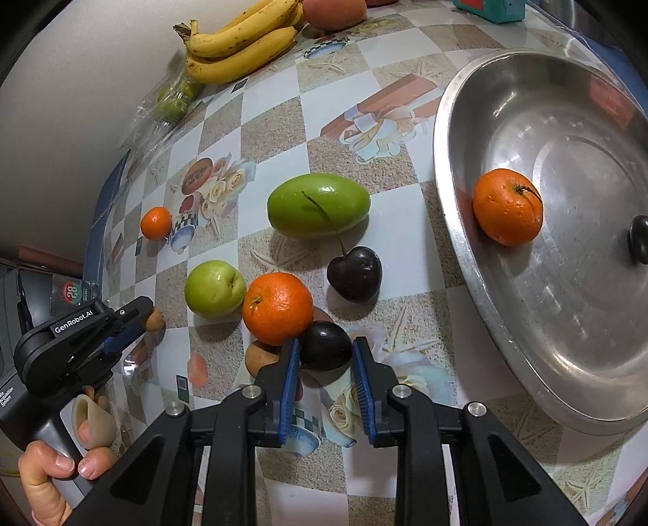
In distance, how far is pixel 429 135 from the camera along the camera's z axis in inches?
5.23

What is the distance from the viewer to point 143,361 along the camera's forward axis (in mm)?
219

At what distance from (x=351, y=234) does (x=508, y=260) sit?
0.087 metres

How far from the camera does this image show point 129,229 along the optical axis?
292 mm

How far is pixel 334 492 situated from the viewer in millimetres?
109

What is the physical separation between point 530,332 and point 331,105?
0.646ft

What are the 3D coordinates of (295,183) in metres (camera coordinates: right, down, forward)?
(-0.015, -0.041, 0.125)

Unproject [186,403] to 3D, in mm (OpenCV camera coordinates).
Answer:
(-122, 123, 175)

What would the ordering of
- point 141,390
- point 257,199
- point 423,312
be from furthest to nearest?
point 141,390 → point 257,199 → point 423,312

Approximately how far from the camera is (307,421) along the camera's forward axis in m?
0.128

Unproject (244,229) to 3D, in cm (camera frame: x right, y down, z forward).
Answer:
(-5.9, -2.5, 18.1)

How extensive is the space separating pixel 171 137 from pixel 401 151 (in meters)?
0.334

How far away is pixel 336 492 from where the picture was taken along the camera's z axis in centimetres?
10.9

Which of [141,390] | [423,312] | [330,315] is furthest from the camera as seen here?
[141,390]

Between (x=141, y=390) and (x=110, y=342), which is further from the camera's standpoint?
(x=141, y=390)

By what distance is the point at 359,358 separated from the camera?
101mm

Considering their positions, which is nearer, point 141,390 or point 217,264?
point 217,264

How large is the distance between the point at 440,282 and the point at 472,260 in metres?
0.034

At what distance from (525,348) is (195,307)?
17.9 cm

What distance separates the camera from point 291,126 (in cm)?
18.2

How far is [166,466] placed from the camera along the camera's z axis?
0.127ft

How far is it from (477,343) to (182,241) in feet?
0.812

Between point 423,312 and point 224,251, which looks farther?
point 224,251
